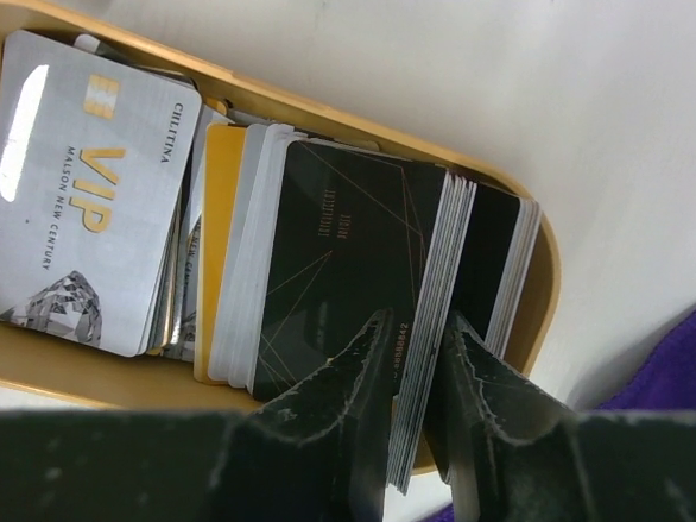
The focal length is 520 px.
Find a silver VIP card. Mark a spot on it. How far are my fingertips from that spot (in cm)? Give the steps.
Where the fingertips would meet: pixel (417, 319), depth ≈ 15.0 cm
Silver VIP card: pixel (94, 119), depth ≈ 14.3 cm
Ahead = object depth − fingertip depth = 14.3 − 15.0 = -0.7 cm
Right of the fingertips ≈ -9.1 cm
Down from the fingertips ≈ -5.6 cm
Total distance = √(ahead² + right² + down²) = √((-0.7)² + (-9.1)² + (-5.6)²) = 10.7 cm
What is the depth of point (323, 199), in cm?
15.0
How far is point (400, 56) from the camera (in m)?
0.179
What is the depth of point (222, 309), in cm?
16.3
